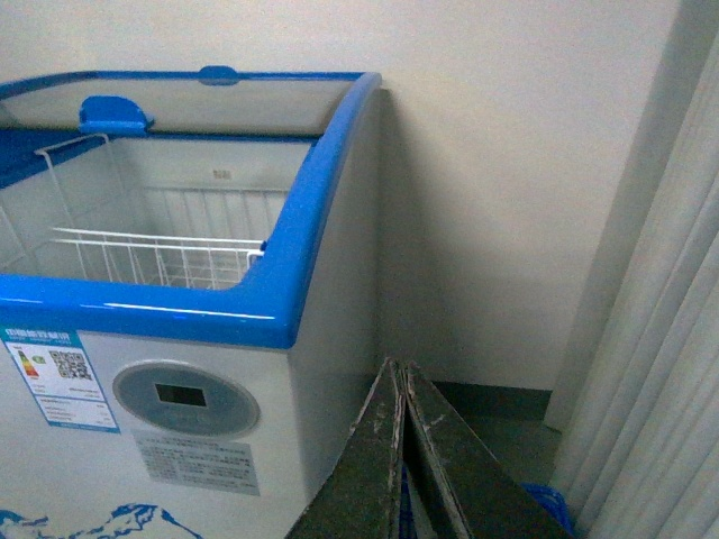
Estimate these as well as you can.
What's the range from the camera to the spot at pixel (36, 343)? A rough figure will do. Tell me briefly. The depth is 12 inches.
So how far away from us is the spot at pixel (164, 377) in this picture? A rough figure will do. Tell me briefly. Around 12 inches.
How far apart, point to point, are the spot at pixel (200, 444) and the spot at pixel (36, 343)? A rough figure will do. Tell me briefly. approx 5 inches
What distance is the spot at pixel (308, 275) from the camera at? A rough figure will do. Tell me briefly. Roughly 12 inches.
